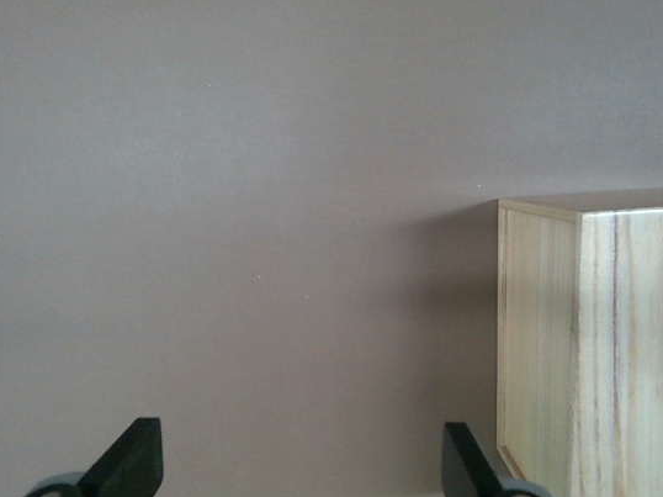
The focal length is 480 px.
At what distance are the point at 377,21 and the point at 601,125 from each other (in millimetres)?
299

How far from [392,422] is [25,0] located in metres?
0.697

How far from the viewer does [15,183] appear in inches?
23.86

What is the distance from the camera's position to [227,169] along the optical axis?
1.964ft

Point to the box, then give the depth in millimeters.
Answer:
[611,363], 411 millimeters

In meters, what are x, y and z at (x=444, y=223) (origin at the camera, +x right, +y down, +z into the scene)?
(0.142, -0.031, 0.604)

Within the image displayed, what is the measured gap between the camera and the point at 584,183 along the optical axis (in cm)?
59.5

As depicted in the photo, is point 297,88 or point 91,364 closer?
point 297,88

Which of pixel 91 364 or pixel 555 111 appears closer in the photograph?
pixel 555 111

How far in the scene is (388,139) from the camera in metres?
0.590

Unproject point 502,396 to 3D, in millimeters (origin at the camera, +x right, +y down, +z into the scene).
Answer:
(230, 199, 631)

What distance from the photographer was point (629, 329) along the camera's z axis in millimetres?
406

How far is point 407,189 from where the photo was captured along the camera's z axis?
23.56 inches

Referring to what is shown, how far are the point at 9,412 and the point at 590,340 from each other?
735mm

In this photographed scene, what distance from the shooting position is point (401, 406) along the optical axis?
0.642 meters

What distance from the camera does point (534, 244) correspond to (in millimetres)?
499

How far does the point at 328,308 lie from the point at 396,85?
28.9cm
